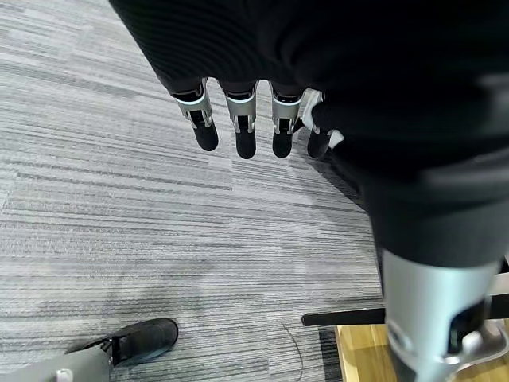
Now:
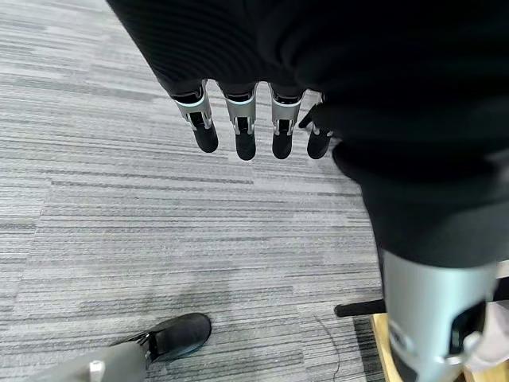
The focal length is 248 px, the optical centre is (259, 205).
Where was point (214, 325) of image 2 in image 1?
[181, 330]
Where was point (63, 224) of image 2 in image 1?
[27, 220]
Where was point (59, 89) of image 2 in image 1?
[34, 76]
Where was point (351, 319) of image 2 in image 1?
[316, 328]
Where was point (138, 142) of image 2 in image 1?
[116, 138]
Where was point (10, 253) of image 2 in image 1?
out of view
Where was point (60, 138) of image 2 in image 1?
[31, 128]
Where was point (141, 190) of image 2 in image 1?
[115, 189]
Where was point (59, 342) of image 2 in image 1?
[15, 342]
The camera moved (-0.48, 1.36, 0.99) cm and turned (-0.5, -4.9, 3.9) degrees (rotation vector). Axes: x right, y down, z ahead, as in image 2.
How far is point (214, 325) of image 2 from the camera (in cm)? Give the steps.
In image 1: (181, 330)
Lens distortion: small
Corrected for the turn = (181, 330) rotated by (0.5, 4.9, -3.9) degrees = (212, 329)
Shift in y = 329 - 325 = 4 px, too small to triangulate
Estimated depth: about 50.9 cm
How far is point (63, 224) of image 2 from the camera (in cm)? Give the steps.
In image 1: (27, 220)
Lens distortion: small
Corrected for the turn = (27, 220) rotated by (0.5, 4.9, -3.9) degrees = (65, 231)
Shift in y = 231 - 224 = 7 px, too small to triangulate
Estimated depth: about 51.6 cm
